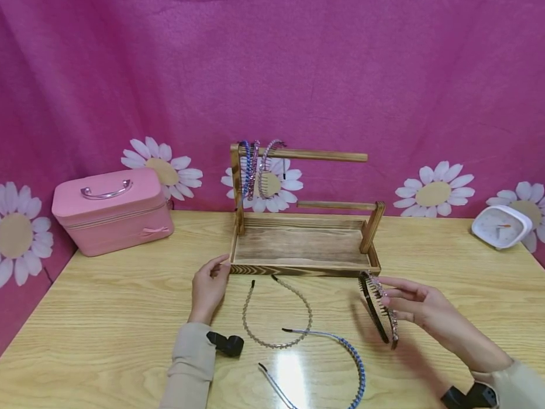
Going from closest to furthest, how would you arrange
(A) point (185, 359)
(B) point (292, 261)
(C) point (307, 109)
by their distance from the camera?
(A) point (185, 359), (C) point (307, 109), (B) point (292, 261)

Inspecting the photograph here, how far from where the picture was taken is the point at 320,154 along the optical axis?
1.729 ft

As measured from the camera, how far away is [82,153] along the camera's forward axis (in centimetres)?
61.0

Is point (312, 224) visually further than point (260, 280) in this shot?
Yes

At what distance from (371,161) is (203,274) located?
0.432m

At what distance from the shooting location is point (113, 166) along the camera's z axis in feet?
2.135

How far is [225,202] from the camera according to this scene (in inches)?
28.20

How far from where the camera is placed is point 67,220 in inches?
21.09

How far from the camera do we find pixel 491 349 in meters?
0.338

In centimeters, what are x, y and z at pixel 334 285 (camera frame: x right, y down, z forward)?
(12.0, 17.4, 57.0)

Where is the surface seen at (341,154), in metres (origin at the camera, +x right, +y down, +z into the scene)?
(0.123, -0.099, 0.525)

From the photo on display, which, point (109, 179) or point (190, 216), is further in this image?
point (190, 216)

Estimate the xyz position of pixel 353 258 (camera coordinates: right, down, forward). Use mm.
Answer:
(173, 127, 623)

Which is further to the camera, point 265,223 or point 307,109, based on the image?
point 265,223

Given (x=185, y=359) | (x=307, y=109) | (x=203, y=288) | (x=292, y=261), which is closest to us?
(x=185, y=359)

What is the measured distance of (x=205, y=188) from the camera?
0.672m

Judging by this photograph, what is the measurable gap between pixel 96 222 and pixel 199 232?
8.22 inches

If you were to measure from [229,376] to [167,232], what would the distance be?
340mm

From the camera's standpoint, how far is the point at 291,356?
0.464 metres

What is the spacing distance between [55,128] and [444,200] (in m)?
0.845

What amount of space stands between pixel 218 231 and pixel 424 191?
490 mm

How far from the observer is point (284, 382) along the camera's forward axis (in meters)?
0.434

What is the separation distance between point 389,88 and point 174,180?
47.7 cm
